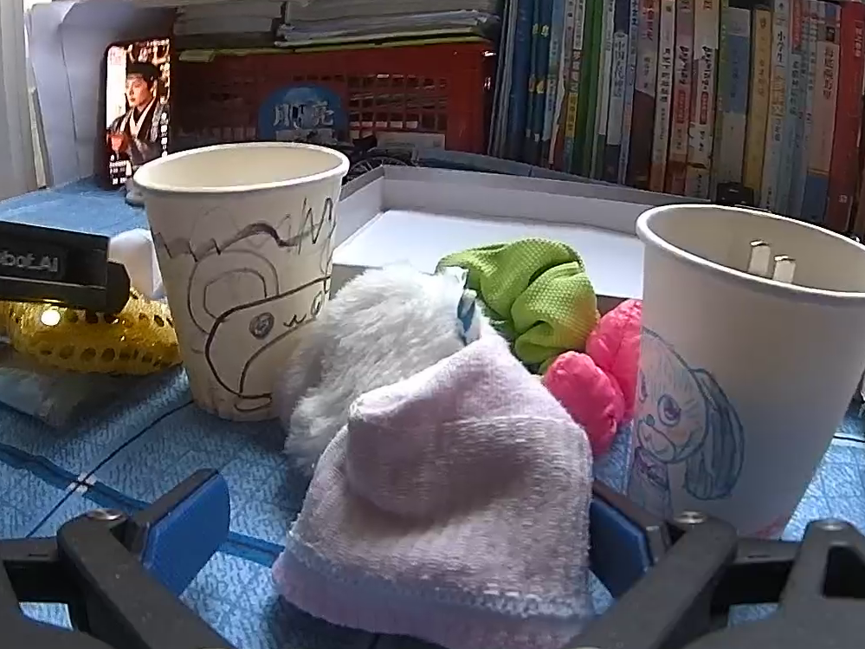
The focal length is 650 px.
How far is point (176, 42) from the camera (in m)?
0.641
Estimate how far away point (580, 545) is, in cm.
12.6
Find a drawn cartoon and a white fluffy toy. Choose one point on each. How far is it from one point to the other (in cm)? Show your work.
Drawn cartoon: at (246, 267), depth ~ 20.5 cm
White fluffy toy: at (368, 344), depth ~ 18.6 cm
Offset in the image plane ~ 4.7 cm
Depth offset = 20.5 - 18.6 = 1.9 cm
Distance = sqrt(offset in the image plane**2 + depth offset**2) = sqrt(4.7**2 + 1.9**2) = 5.1 cm
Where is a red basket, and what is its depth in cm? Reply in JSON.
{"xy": [342, 93], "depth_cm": 60.9}
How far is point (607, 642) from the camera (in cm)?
6.1
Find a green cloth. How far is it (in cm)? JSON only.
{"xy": [532, 292], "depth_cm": 22.1}
